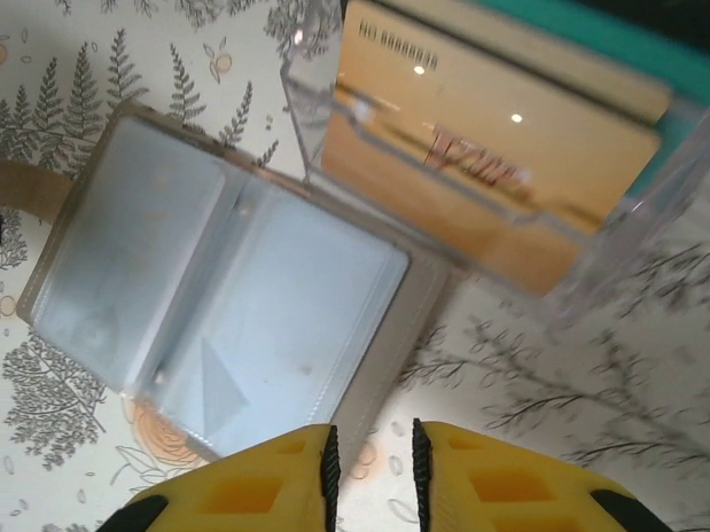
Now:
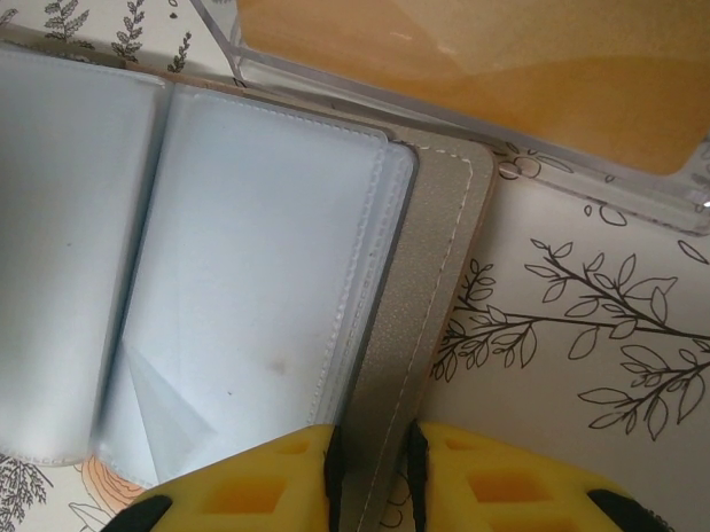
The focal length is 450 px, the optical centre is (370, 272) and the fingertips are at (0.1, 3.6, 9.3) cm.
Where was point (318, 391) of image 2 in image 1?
[326, 388]
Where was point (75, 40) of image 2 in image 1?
[190, 123]
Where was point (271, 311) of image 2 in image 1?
[303, 334]
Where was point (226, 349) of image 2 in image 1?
[269, 353]
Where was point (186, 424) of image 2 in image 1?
[231, 397]
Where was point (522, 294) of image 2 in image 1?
[459, 346]
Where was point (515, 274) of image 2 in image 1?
[456, 334]
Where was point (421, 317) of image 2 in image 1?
[395, 351]
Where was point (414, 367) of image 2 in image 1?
[386, 379]
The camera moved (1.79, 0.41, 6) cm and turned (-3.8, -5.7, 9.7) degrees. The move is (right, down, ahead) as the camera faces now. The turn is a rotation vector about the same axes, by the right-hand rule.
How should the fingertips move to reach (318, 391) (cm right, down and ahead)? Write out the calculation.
Same point in image 1: (326, 388)
Lens distortion: small
With the camera's turn undone = (326, 388) rotated by (3.8, 5.7, -9.7) degrees = (388, 358)
Parallax in x = 388 - 318 = 70 px
Pixels from centre = 388 - 370 = 18 px
Depth = (focal length * move right - pixels from centre * move ahead) / parallax = (450 * 1.79 - 18 * 6) / 70 = (805.5 - 108) / 70 = 697.5 / 70 = 10.0 cm
Right of the camera = (x - centre x) * depth / focal length = (318 - 370) * 10.0 / 450 = -1.2 cm
Down from the camera = (y - centre y) * depth / focal length = (391 - 272) * 10.0 / 450 = 2.6 cm
Offset = (right, down, depth) - fingertips = (-1.2, 2.6, 10.0) - (0.1, 3.6, 9.3) = (-1.3, -1.0, 0.7) cm
If I closed now, would that point be between the fingertips? maybe
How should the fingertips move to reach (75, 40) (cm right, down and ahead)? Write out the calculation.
Same point in image 1: (190, 123)
Lens distortion: small
With the camera's turn undone = (190, 123) rotated by (3.8, 5.7, -9.7) degrees = (212, 124)
Parallax in x = 212 - 75 = 137 px
Pixels from centre = 212 - 370 = -158 px
Depth = (focal length * move right - pixels from centre * move ahead) / parallax = (450 * 1.79 - (-158) * 6) / 137 = (805.5 - (-948)) / 137 = 1753.5 / 137 = 12.8 cm
Right of the camera = (x - centre x) * depth / focal length = (75 - 370) * 12.8 / 450 = -8.4 cm
Down from the camera = (y - centre y) * depth / focal length = (40 - 272) * 12.8 / 450 = -6.6 cm
Offset = (right, down, depth) - fingertips = (-8.4, -6.6, 12.8) - (0.1, 3.6, 9.3) = (-8.5, -10.2, 3.5) cm
If I closed now, would that point be between the fingertips? no
